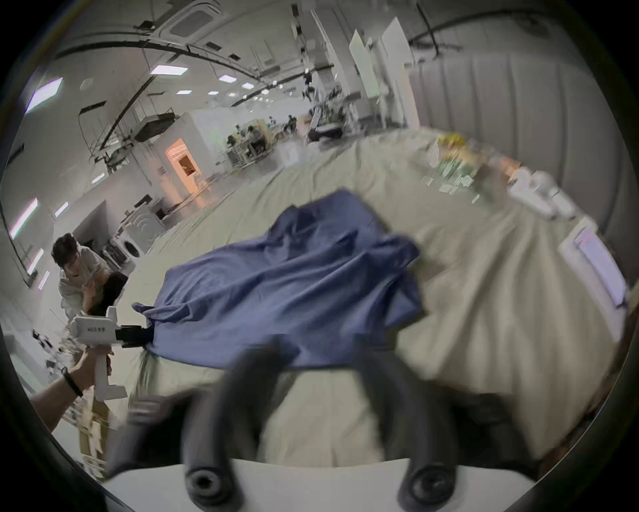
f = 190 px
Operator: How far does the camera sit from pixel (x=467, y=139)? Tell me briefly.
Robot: About 1.5 feet.
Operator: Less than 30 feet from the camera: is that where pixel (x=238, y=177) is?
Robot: yes
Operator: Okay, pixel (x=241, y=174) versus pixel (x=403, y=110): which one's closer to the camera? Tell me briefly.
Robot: Pixel (x=403, y=110).
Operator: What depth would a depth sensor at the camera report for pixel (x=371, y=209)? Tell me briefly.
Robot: Somewhere near 1.3 feet.
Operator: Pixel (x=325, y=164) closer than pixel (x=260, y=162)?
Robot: yes
